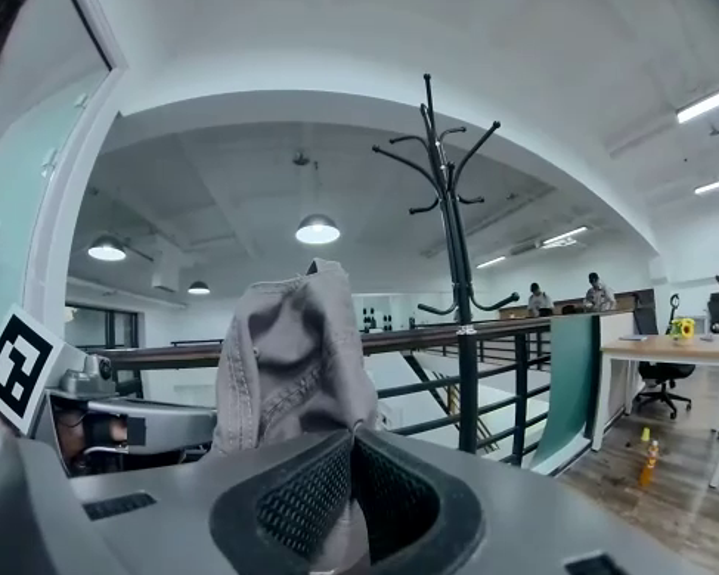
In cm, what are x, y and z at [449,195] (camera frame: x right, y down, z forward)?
(25.0, -26.3, 59.6)

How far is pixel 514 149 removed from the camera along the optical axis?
1.288 meters

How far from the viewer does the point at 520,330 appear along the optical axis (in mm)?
1003

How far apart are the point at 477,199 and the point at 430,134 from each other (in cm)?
25.4

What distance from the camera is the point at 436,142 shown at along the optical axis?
625mm

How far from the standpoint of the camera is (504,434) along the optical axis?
884 millimetres

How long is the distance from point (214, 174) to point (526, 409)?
13.476 ft

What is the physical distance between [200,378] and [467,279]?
5.936m

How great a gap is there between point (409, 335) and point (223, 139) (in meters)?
3.019

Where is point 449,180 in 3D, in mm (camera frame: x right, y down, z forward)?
(232, -283, 548)

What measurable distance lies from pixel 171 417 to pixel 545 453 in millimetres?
1574

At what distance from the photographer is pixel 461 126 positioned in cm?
115.9

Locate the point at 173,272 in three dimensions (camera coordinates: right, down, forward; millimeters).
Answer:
(-3297, -377, 3319)

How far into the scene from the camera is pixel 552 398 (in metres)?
0.838

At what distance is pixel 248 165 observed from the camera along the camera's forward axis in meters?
2.755

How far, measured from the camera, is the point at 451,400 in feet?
15.488

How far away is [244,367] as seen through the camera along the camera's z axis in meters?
0.120

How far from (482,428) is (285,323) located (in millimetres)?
5305
